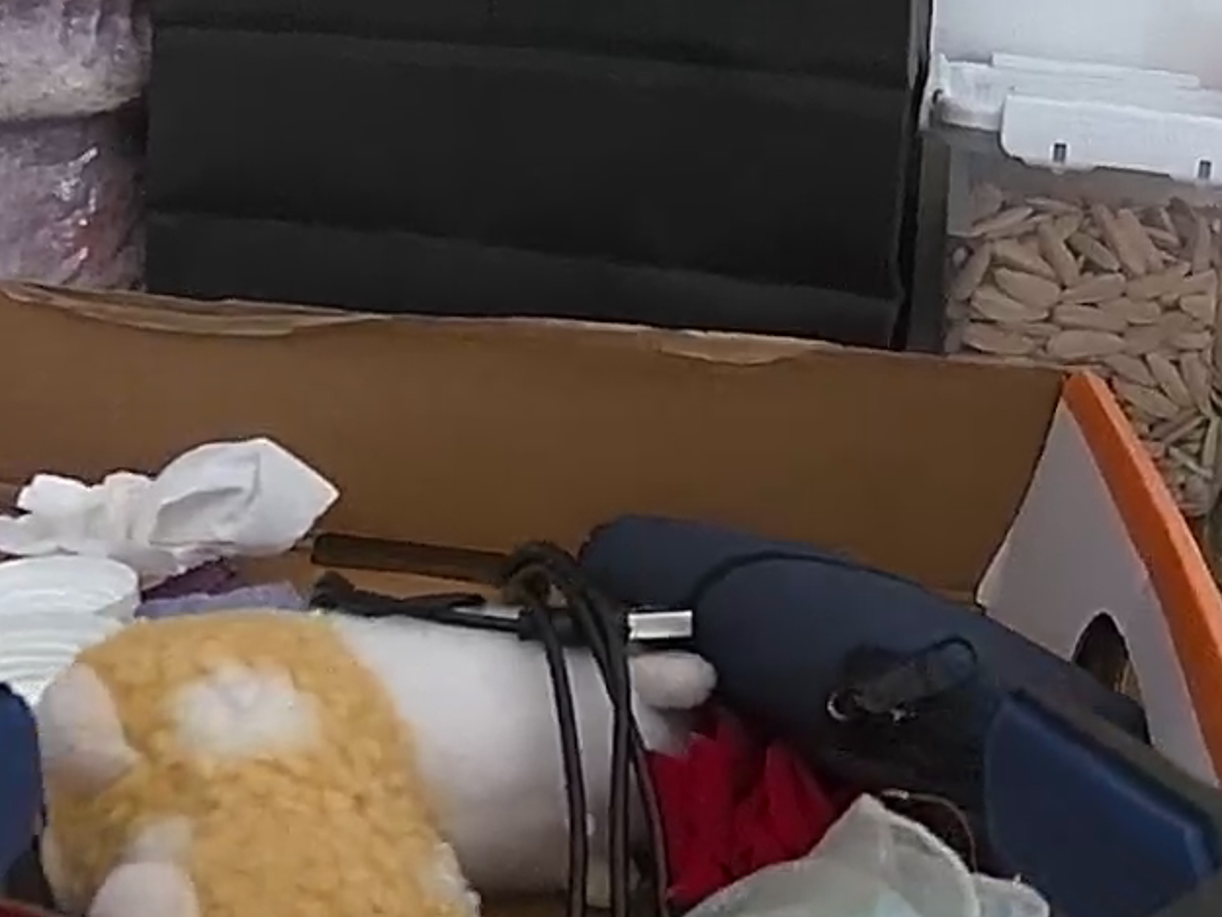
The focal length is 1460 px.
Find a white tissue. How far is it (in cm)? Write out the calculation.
Position in the image: (235, 499)
Edge pixels: (0, 549), (332, 485)
Apparent size = √((332 - 0)² + (549 - 485)²) = 338 px
Actual size ≈ 8.4 cm
Distance = focal length × actual size / apparent size = 1460 × 8.4 / 338 = 36.3 cm
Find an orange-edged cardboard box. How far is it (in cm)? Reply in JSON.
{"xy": [1005, 481], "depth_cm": 34.9}
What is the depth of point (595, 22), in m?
0.435
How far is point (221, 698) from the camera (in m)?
0.219
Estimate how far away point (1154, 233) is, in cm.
39.6
